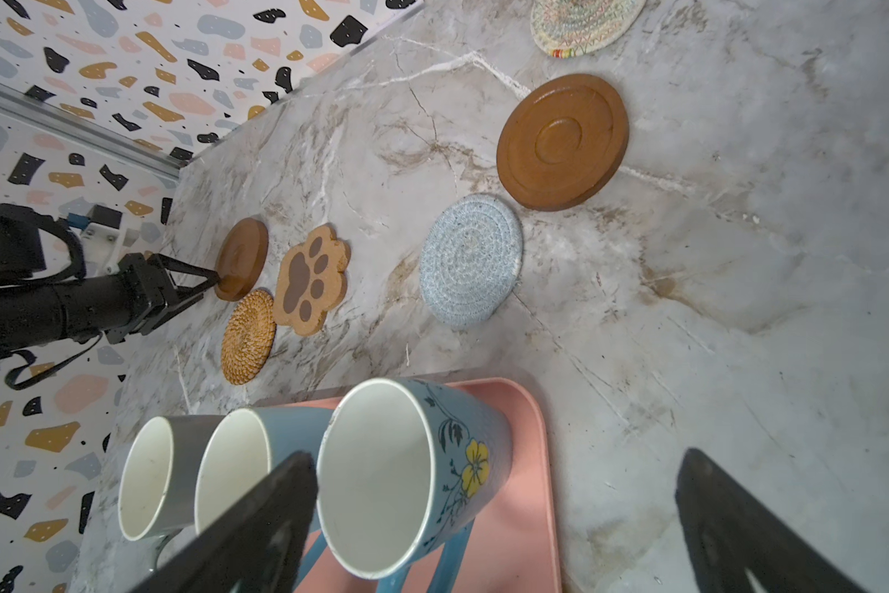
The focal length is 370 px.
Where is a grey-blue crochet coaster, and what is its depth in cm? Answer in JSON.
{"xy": [473, 248], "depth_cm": 31.5}
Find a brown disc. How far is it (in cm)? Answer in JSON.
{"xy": [565, 134], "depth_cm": 30.0}
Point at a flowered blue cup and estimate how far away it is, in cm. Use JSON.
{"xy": [414, 464], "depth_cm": 24.0}
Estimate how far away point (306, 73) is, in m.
0.60
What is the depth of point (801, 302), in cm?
20.1
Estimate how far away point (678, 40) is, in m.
0.28
